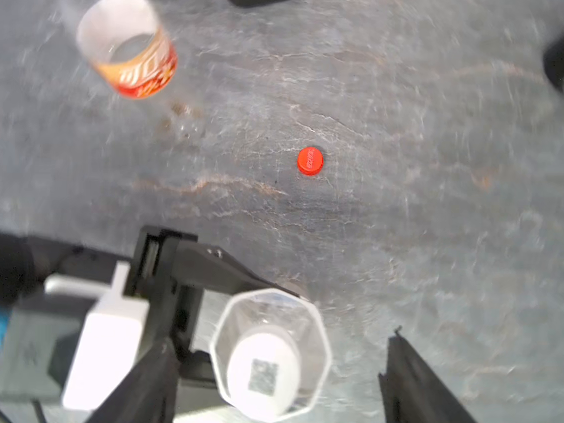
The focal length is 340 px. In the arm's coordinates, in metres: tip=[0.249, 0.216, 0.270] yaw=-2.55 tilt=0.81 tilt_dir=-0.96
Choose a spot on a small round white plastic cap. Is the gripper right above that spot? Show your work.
Small round white plastic cap: at (263, 373)
Going straight down, the gripper lands at: (283, 317)
Error right in the picture ≈ -0.007 m
Error up in the picture ≈ -0.011 m
Picture right, in the arm's axes = (cos(yaw), sin(yaw)) = (cos(-2.55), sin(-2.55)) = (-0.830, -0.558)
Picture up, in the arm's axes = (-sin(yaw), cos(yaw)) = (0.558, -0.830)
Move = error right × picture right + error up × picture up = -0.007 × (-0.830, -0.558) + (-0.011) × (0.558, -0.830) = (0.000, 0.013) m
Goal = tip + move = (0.249, 0.216) + (0.000, 0.013) = (0.249, 0.229) m
Length of the move = √(0.000² + 0.013²) = 0.013 m
Lined up (within 0.02 m)? 0.013 < 0.02, so yes
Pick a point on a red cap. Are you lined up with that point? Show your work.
Red cap: at (310, 156)
Going straight down, the gripper lands at: (283, 317)
Error right in the picture ≈ 0.030 m
Error up in the picture ≈ 0.158 m
Picture right, in the arm's axes = (cos(yaw), sin(yaw)) = (cos(-2.55), sin(-2.55)) = (-0.830, -0.558)
Picture up, in the arm's axes = (-sin(yaw), cos(yaw)) = (0.558, -0.830)
Move = error right × picture right + error up × picture up = 0.030 × (-0.830, -0.558) + 0.158 × (0.558, -0.830) = (0.063, -0.148) m
Goal = tip + move = (0.249, 0.216) + (0.063, -0.148) = (0.312, 0.068) m
Length of the move = √(0.063² + (-0.148)²) = 0.161 m
Lined up (within 0.02 m)? 0.161 ≥ 0.02, so no
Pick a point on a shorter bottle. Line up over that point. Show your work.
Shorter bottle: at (110, 17)
Going straight down, the gripper lands at: (283, 317)
Error right in the picture ≈ -0.116 m
Error up in the picture ≈ 0.182 m
Picture right, in the arm's axes = (cos(yaw), sin(yaw)) = (cos(-2.55), sin(-2.55)) = (-0.830, -0.558)
Picture up, in the arm's axes = (-sin(yaw), cos(yaw)) = (0.558, -0.830)
Move = error right × picture right + error up × picture up = -0.116 × (-0.830, -0.558) + 0.182 × (0.558, -0.830) = (0.198, -0.086) m
Goal = tip + move = (0.249, 0.216) + (0.198, -0.086) = (0.447, 0.130) m
Length of the move = √(0.198² + (-0.086)²) = 0.216 m
Lined up to begin with (within 0.02 m)? 0.216 ≥ 0.02, so no
